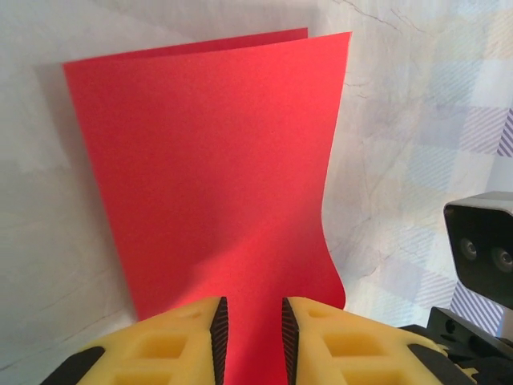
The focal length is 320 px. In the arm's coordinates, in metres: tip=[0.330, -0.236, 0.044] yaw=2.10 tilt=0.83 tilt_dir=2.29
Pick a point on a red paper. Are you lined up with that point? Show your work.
Red paper: at (209, 135)
Spot straight below the gripper: (203, 281)
Error right in the image ≈ 0.004 m
Error up in the image ≈ 0.050 m
Image right, in the arm's axes = (cos(yaw), sin(yaw)) = (cos(2.10), sin(2.10)) = (-0.505, 0.863)
Image up, in the arm's axes = (-sin(yaw), cos(yaw)) = (-0.863, -0.505)
Move = error right · image right + error up · image up = 0.004 · (-0.505, 0.863) + 0.050 · (-0.863, -0.505) = (-0.045, -0.022) m
Target = tip + move = (0.330, -0.236) + (-0.045, -0.022) = (0.285, -0.258) m
Distance to move = √((-0.045)² + (-0.022)²) = 0.050 m
Lined up (within 0.02 m)? 0.050 ≥ 0.02, so no
